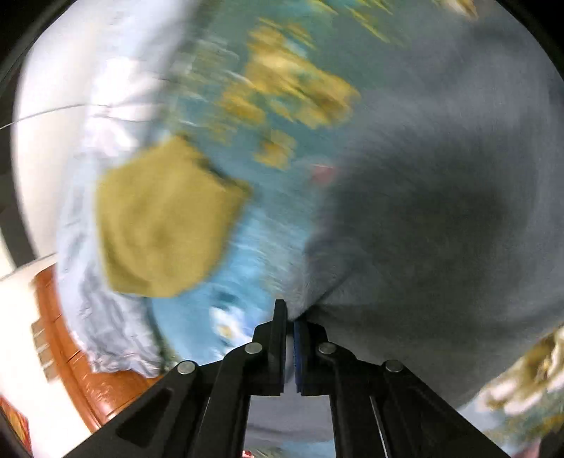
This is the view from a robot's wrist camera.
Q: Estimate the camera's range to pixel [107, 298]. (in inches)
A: It's roughly 20.6 in from the lens.
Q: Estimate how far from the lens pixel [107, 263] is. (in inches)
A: Around 11.6 in.
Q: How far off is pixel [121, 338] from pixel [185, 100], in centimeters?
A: Looks like 81.2 cm.
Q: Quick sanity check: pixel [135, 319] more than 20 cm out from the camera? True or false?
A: true
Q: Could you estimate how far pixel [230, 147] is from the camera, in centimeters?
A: Pixel [230, 147] sits about 17.7 cm away.
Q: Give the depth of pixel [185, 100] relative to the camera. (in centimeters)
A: Depth: 19.6 cm.
